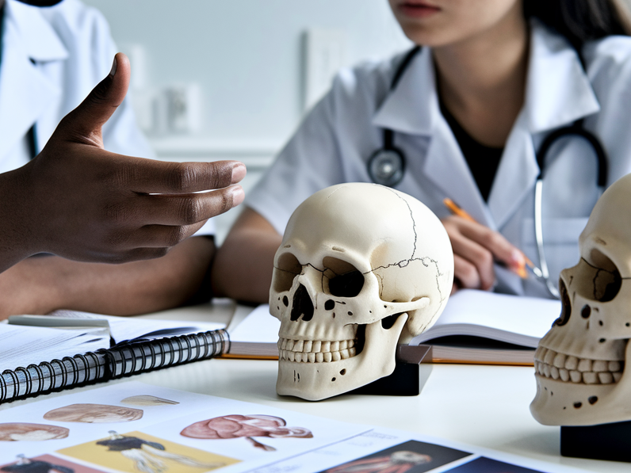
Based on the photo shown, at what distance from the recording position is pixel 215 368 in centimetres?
79

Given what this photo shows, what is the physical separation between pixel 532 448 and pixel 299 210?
277 millimetres

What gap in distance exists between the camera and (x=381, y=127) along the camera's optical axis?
145 cm

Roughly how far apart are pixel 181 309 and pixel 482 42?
27.9 inches

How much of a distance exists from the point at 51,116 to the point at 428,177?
672mm

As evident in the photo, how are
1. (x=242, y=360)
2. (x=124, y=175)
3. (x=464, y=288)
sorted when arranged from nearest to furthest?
1. (x=124, y=175)
2. (x=242, y=360)
3. (x=464, y=288)

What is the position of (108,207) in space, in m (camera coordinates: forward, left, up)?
(0.66, 0.18, 0.03)

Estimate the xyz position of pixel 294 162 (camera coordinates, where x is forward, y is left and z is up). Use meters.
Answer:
(1.47, 0.04, 0.14)

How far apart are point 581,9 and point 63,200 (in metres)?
1.08

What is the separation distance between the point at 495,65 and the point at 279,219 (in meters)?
0.48

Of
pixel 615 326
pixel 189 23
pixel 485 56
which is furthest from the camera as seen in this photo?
pixel 189 23

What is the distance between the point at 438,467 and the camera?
1.66 feet

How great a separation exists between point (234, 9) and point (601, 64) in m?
1.07

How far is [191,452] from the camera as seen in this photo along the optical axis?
1.72ft

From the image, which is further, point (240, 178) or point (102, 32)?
point (102, 32)

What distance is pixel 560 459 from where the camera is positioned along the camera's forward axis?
1.79 ft

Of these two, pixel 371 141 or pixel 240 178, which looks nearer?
pixel 240 178

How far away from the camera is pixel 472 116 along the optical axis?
146 cm

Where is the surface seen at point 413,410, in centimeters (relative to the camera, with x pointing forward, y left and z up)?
(65, -8, -14)

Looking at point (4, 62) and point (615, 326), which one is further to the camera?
point (4, 62)

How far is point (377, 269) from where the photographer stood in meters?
0.67

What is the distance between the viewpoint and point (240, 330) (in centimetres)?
89

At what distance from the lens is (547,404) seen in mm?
564
